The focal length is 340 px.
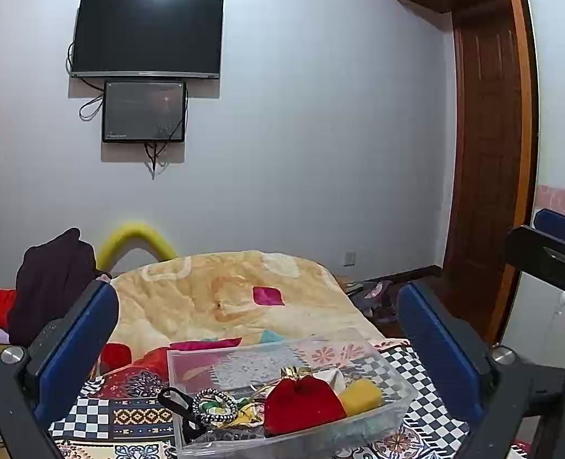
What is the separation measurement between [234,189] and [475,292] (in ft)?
6.07

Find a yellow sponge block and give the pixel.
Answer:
[361, 398]

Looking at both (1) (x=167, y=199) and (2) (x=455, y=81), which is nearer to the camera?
(1) (x=167, y=199)

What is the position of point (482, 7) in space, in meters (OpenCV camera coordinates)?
(1.472, -1.494, 1.692)

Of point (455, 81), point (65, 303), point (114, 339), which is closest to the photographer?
point (114, 339)

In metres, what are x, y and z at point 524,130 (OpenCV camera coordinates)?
(1.050, -0.383, 1.133)

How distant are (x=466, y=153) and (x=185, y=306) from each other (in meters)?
2.19

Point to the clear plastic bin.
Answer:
(390,407)

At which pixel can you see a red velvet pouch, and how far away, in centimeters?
(302, 404), 30.8 centimeters

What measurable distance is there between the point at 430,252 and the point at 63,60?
8.986 feet

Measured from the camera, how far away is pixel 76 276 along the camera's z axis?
844mm

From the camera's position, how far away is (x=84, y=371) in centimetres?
8.3

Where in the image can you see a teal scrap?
[269,335]

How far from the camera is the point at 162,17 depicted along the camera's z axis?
1299 millimetres

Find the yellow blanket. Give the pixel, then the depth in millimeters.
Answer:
[203, 288], 918 millimeters

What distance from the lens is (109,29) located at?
1.22 metres

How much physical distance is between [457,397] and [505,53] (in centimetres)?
243.6

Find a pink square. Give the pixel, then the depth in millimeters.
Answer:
(267,296), 945 millimeters

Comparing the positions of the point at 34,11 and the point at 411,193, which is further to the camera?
the point at 411,193

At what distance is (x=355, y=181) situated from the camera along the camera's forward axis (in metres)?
2.02

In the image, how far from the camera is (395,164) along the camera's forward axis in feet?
6.96

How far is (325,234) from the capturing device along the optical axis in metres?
2.03

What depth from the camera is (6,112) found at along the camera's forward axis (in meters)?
1.16
